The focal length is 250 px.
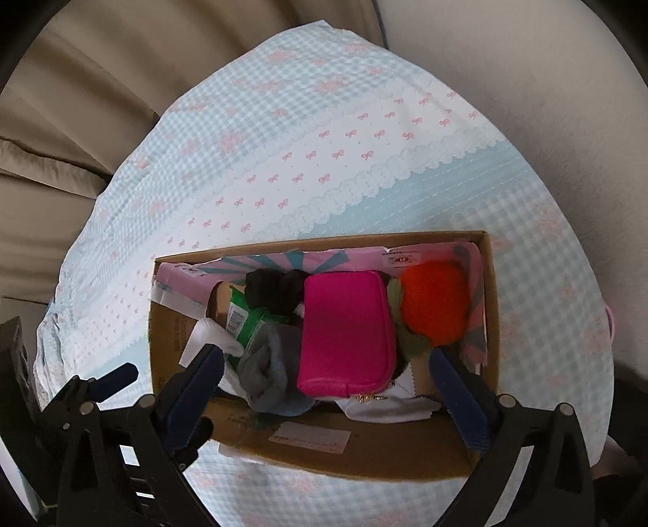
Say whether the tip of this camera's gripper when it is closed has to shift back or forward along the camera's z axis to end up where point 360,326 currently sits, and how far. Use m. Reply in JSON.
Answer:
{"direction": "forward", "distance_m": 0.049}

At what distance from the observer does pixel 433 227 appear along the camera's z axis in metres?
0.24

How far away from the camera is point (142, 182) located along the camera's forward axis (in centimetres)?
43.6

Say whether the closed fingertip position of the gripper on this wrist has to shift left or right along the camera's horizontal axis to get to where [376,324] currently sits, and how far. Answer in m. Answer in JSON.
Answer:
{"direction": "right", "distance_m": 0.036}

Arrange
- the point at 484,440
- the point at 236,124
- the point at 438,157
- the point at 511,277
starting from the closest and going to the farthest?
the point at 484,440 < the point at 511,277 < the point at 438,157 < the point at 236,124

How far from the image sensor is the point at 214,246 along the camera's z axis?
0.33 meters

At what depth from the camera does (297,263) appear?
20.4cm

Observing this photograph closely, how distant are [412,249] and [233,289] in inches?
7.63

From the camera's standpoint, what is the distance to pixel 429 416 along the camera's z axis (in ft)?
0.61

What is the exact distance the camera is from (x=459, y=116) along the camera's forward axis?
246mm

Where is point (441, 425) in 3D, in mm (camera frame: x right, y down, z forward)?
(101, 128, 169)

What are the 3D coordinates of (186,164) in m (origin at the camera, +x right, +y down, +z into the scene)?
(-0.262, -0.211, 0.384)

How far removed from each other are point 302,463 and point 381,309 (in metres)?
0.13

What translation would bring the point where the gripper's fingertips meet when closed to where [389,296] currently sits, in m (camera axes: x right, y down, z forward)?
(0.048, -0.021, 0.058)

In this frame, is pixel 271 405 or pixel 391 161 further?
pixel 391 161

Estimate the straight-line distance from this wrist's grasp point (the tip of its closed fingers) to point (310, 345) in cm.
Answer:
5.6

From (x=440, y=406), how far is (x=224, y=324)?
9.84 inches

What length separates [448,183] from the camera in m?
0.24

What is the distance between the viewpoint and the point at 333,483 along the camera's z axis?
8.39 inches

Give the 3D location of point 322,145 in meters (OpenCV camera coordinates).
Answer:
(-0.003, -0.174, 0.299)

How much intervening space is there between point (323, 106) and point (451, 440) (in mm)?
428

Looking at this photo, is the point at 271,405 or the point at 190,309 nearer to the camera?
the point at 271,405

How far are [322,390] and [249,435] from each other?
3.44 inches

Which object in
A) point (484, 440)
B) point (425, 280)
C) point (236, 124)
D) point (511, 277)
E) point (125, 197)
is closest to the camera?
point (484, 440)

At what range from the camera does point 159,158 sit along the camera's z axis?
0.42m

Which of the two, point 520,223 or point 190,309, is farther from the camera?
point 190,309

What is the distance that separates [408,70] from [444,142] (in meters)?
0.17
